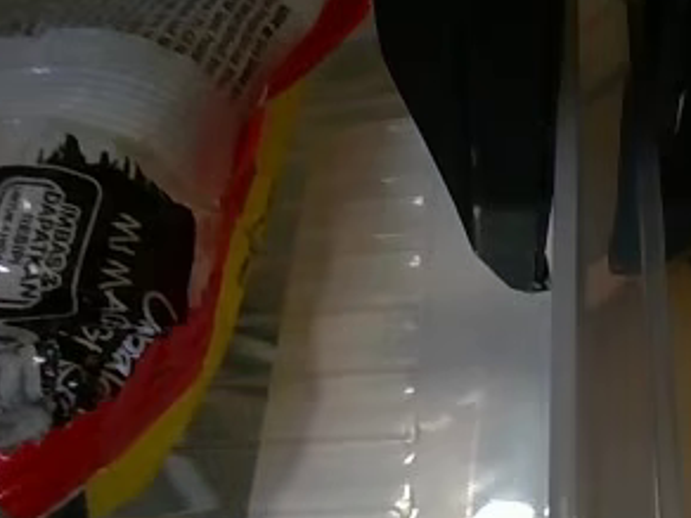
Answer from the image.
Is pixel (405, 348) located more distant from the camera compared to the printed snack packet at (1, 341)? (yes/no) yes
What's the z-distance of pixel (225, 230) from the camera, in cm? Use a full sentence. Pixel (225, 230) is at a depth of 12.2 cm.
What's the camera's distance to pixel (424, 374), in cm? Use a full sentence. Measured from the camera, pixel (424, 374) is 13.7 cm away.
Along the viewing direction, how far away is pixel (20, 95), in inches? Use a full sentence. Relative to the camera, pixel (20, 95) sits at a depth of 4.7 in.
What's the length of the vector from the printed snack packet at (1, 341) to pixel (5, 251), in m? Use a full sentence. Going straight from the printed snack packet at (1, 341) to pixel (5, 251) covers 0.009 m.
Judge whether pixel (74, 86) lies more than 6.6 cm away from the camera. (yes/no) yes
